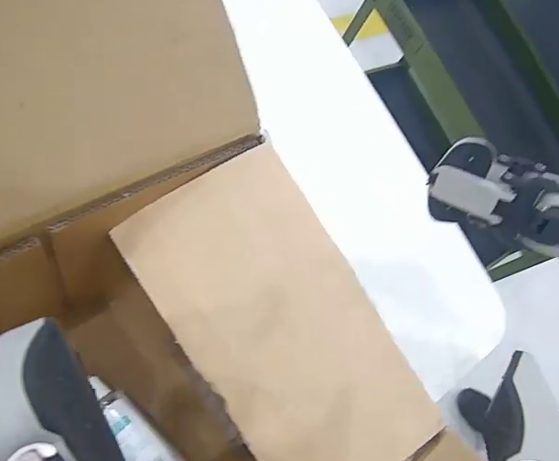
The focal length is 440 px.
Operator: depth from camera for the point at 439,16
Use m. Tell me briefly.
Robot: The range from the camera to the point at 439,16 is 1.089 metres.
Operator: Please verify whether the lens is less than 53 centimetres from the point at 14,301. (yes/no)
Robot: yes
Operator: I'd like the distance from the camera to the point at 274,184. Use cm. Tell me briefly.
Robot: From the lens, the point at 274,184 is about 30.0 centimetres away.
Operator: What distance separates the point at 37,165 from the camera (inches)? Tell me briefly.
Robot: The camera sees the point at 37,165 at a depth of 9.1 inches.
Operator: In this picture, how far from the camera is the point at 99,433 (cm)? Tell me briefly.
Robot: From the viewpoint of this photo, the point at 99,433 is 9.4 centimetres away.
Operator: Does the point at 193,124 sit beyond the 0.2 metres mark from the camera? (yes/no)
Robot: yes
